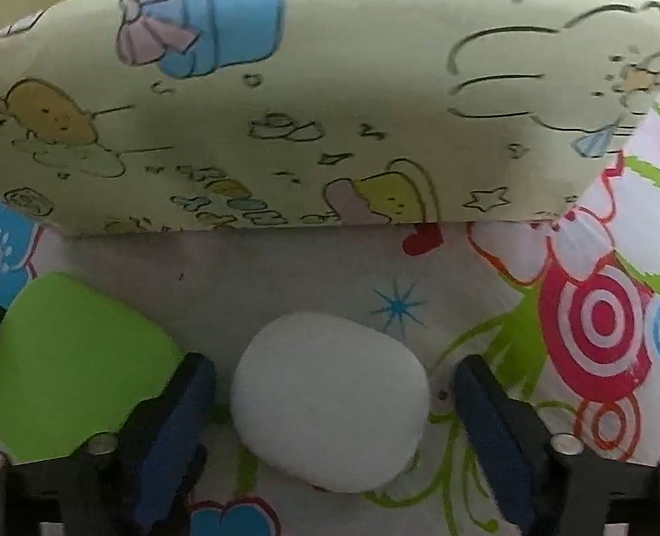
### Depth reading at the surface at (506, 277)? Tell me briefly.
About 13.0cm from the camera.

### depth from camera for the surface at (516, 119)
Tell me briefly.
About 7.7cm from the camera.

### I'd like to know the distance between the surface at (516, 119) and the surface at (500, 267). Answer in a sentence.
I get 6.5cm.

